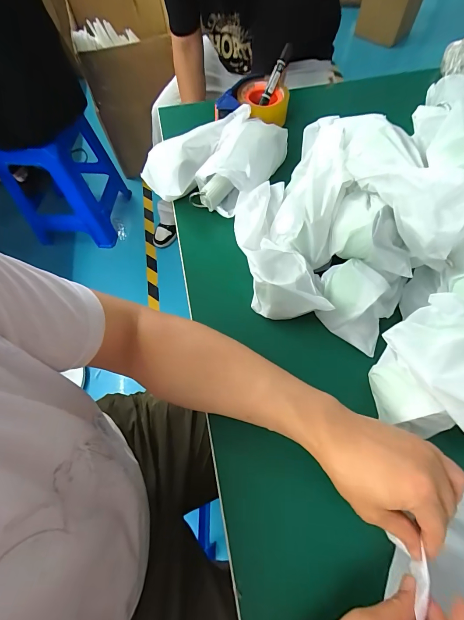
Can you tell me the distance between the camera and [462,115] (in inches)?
12.13

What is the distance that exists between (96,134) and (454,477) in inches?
62.84

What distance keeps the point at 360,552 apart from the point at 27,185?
1.80m

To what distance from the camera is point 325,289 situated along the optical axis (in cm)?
40.2

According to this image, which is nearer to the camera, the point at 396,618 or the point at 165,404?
the point at 396,618

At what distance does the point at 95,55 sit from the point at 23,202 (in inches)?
25.88

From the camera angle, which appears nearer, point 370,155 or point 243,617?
point 243,617

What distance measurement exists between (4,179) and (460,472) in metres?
1.54

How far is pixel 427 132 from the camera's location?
1.339 feet

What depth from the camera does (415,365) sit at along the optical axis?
316 mm

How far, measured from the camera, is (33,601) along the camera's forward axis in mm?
228

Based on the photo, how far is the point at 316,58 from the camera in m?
0.99

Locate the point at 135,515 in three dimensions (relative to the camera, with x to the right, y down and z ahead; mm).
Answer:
(-113, 240, 368)

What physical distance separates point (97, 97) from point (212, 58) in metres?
0.61

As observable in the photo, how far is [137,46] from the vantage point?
1277 millimetres

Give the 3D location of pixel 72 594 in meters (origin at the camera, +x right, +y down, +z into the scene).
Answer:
(-0.135, 0.241, 0.267)

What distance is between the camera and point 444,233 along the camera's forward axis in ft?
1.04

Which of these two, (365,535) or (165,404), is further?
(165,404)

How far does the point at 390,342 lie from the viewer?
0.35 m

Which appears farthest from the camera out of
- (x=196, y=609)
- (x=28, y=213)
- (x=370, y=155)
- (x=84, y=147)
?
(x=84, y=147)

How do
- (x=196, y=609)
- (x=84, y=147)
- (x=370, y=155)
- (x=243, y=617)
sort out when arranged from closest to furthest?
(x=243, y=617) → (x=370, y=155) → (x=196, y=609) → (x=84, y=147)

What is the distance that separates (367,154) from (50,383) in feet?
1.38

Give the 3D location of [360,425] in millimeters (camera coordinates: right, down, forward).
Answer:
(120, 108, 295)
